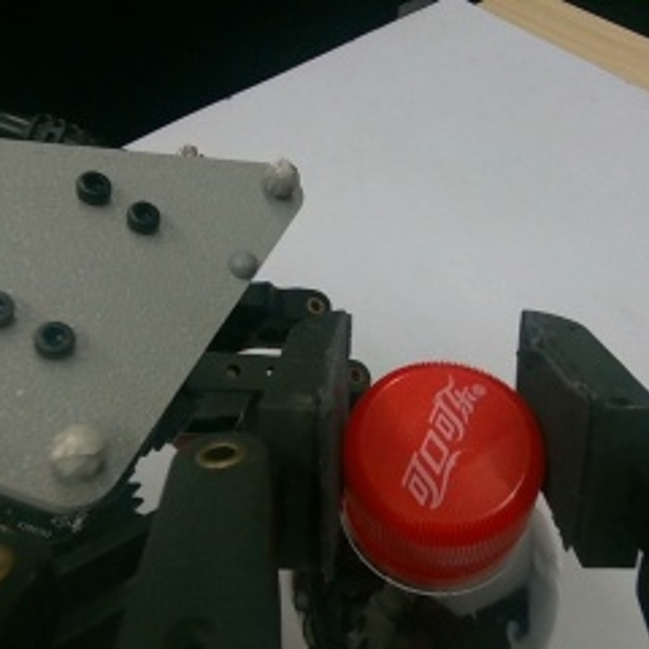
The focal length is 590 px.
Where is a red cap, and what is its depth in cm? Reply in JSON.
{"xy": [439, 474], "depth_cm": 9.7}
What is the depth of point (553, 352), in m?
0.105
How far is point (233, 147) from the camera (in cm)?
43.0
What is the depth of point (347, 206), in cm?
38.6
